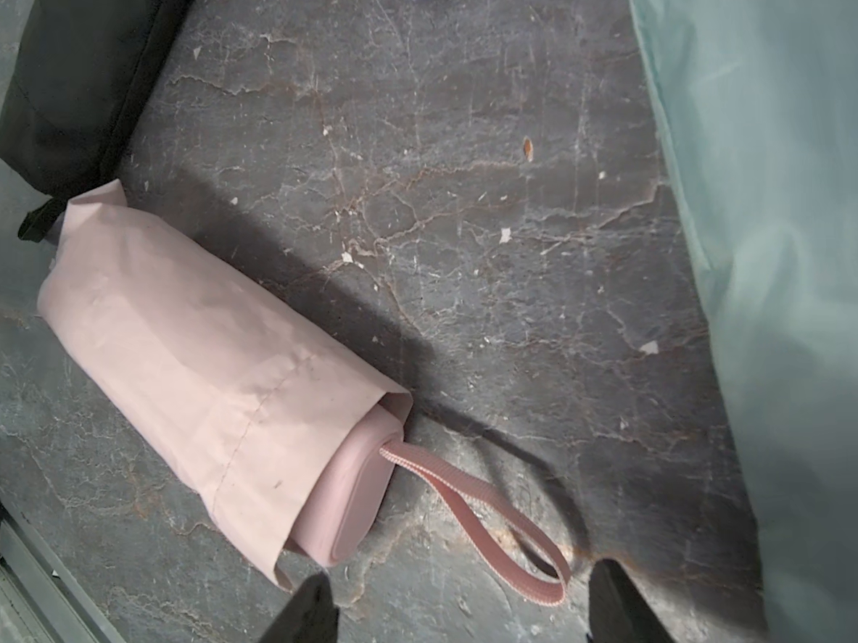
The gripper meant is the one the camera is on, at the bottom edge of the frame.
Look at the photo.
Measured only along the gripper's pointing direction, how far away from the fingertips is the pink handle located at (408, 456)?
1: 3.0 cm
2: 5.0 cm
2: 5.0 cm
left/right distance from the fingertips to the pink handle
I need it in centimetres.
Left 1.4 cm.
